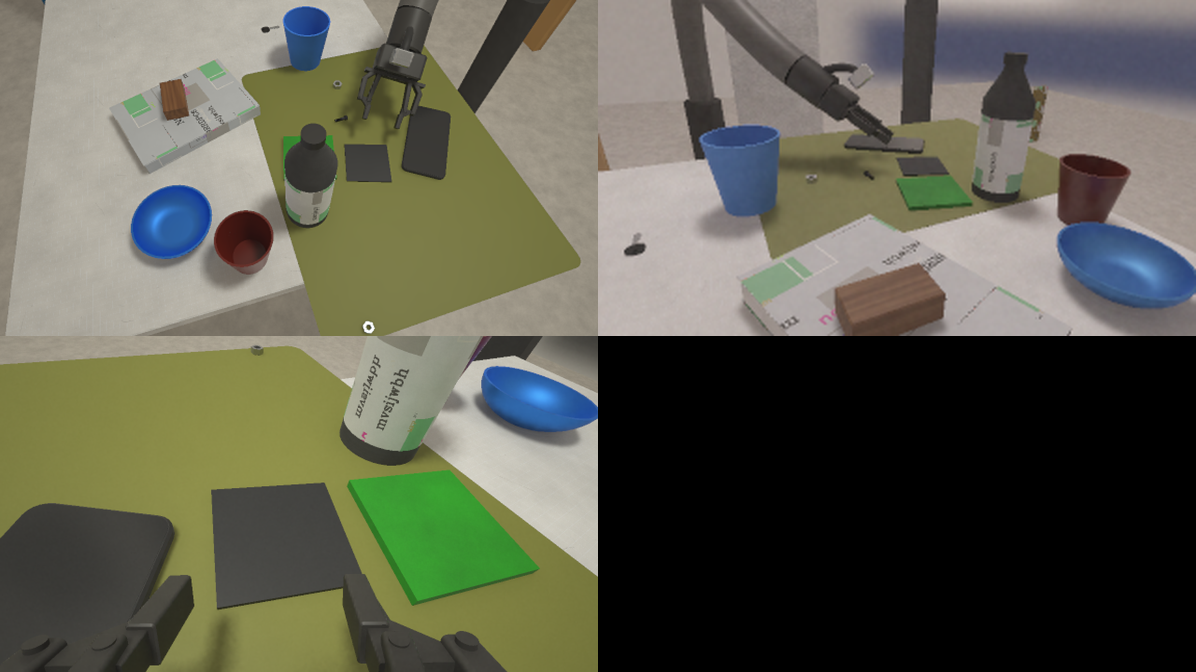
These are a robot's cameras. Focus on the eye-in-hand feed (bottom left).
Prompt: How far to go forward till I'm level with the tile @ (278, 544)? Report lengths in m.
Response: About 0.063 metres

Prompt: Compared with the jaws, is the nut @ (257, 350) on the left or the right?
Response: Left

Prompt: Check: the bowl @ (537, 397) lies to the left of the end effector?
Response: No

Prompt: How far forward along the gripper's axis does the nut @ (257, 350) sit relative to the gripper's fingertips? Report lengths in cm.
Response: About 28.3 centimetres

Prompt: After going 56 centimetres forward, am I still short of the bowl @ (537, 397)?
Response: No

